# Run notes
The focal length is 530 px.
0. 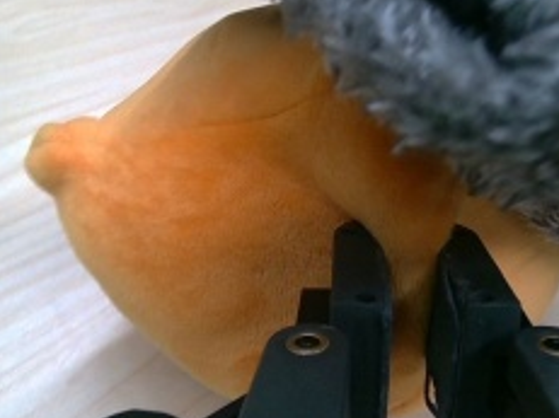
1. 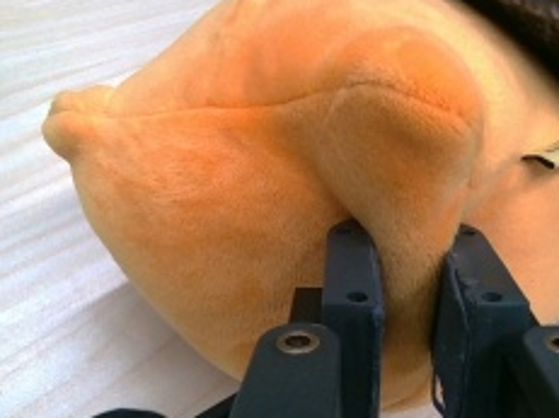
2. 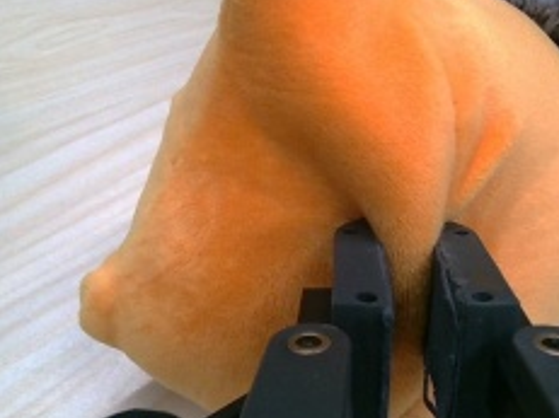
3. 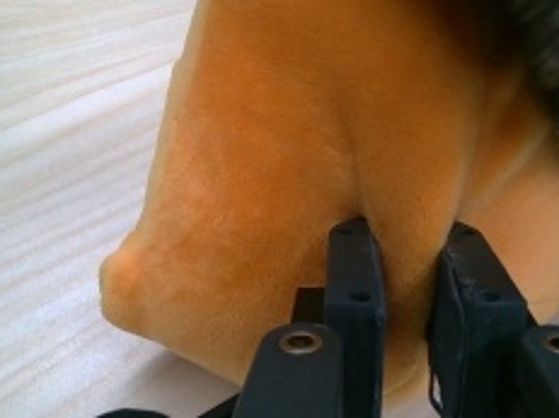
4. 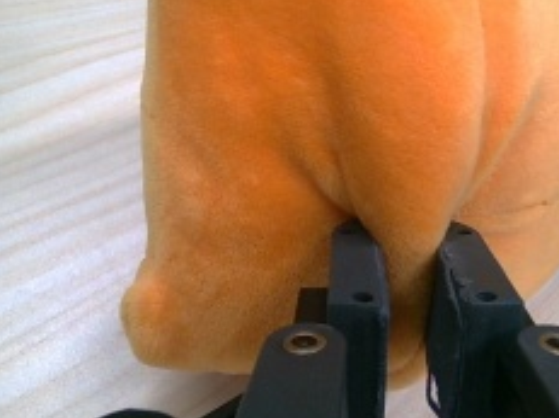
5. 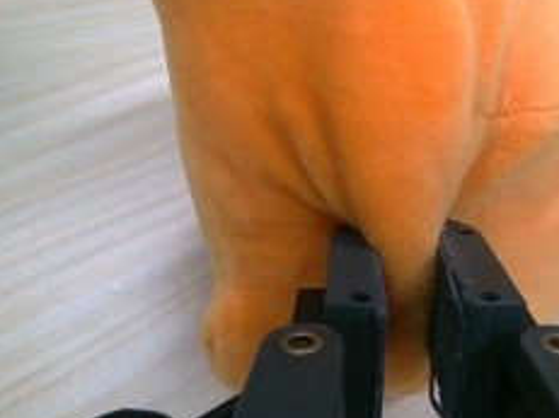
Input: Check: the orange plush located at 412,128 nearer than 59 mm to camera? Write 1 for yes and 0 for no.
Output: 0
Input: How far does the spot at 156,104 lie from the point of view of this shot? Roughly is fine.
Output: About 209 mm
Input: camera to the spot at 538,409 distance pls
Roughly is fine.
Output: About 59 mm
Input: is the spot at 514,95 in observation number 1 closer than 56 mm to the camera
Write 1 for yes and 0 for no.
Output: 0
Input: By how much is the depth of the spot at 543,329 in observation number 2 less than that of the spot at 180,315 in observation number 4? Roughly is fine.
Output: 38 mm
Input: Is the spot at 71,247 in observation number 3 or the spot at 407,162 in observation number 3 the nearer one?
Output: The spot at 407,162 in observation number 3
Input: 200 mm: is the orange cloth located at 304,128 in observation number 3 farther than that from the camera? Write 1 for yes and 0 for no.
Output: 0
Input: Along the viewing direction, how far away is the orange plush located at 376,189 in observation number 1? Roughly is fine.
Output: About 90 mm
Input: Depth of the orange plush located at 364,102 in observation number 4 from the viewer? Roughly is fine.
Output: About 95 mm
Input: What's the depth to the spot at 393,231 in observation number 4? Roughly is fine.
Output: About 91 mm
